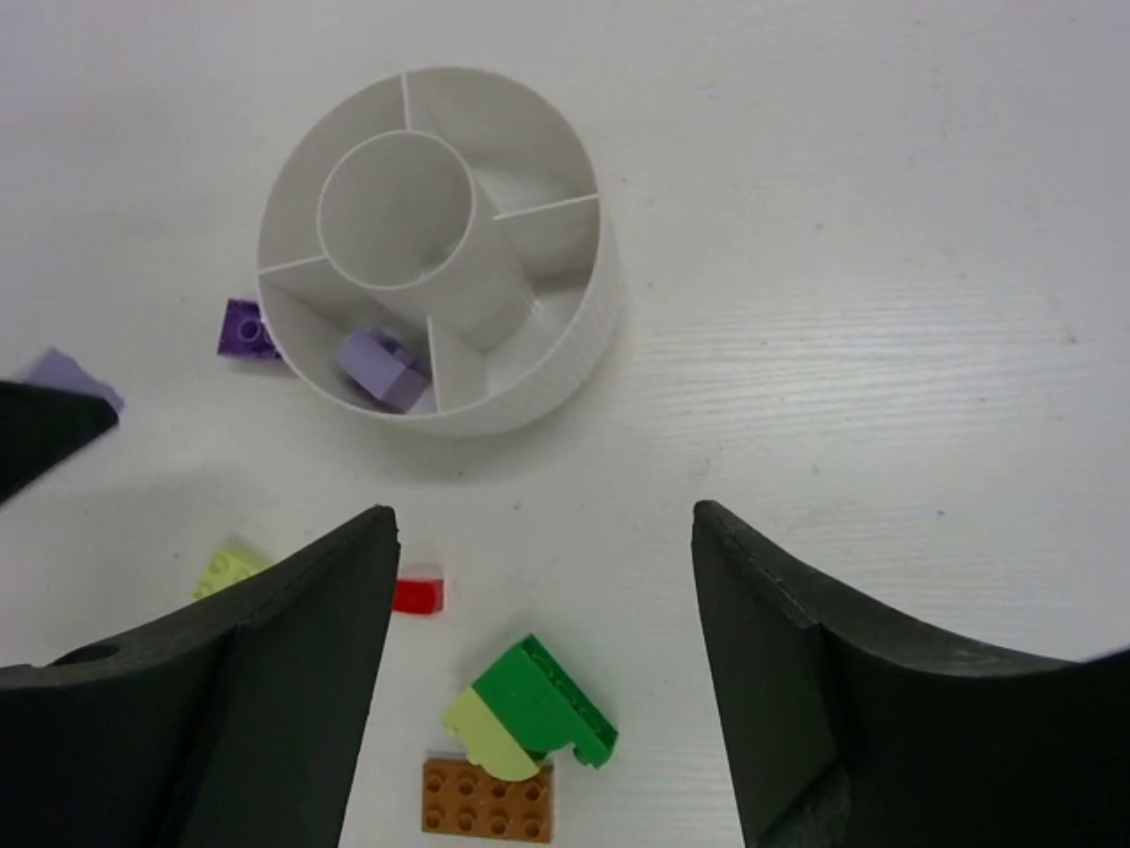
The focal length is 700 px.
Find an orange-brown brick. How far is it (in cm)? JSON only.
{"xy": [468, 802], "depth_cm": 32.8}
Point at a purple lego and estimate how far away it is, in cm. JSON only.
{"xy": [382, 371], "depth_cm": 31.3}
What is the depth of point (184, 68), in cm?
42.7
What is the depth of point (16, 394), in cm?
22.9
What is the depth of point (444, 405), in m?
0.272
